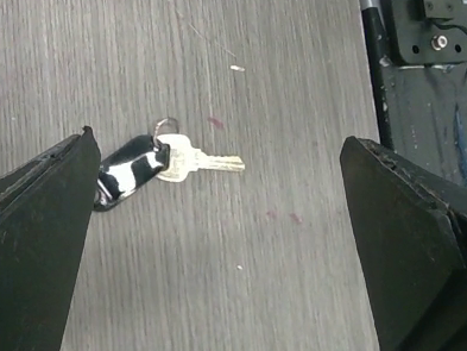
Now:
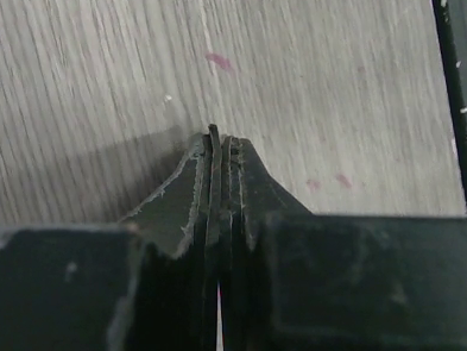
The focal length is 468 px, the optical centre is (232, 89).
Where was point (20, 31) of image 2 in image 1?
[104, 89]
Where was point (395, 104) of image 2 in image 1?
[339, 172]
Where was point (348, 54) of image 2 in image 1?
[306, 132]
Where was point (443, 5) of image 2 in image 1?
[384, 110]
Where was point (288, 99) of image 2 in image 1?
[259, 154]
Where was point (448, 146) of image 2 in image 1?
hidden
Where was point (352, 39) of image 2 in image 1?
[309, 123]
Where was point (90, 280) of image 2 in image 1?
on the gripper
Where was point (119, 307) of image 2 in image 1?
on the gripper
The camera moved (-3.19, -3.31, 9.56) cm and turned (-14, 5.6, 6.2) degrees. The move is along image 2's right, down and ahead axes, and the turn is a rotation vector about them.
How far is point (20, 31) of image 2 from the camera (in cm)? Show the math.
Same point in image 1: (104, 89)
Lens distortion: small
With the camera's turn undone = (104, 89) rotated by (14, -5.6, -6.2) degrees = (43, -12)
Shift in y = -12 - 31 = -43 px
Pixels from centre = -12 - 89 = -101 px
Depth = (focal length * move down - pixels from centre * move ahead) / shift = (468 * (-3.31) - (-101) * 9.56) / (-43) = (-1549.08 - (-965.56)) / (-43) = -583.52 / (-43) = 13.6 cm
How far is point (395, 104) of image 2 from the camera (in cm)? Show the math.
Same point in image 1: (339, 172)
Lens distortion: small
With the camera's turn undone = (339, 172) rotated by (14, -5.6, -6.2) degrees = (293, 47)
Shift in x = 293 - 395 = -102 px
Pixels from centre = 293 - 232 = 61 px
Depth = (focal length * move right - pixels from centre * move ahead) / shift = (468 * (-3.19) - 61 * 9.56) / (-102) = (-1492.92 - 583.16) / (-102) = -2076.08 / (-102) = 20.4 cm
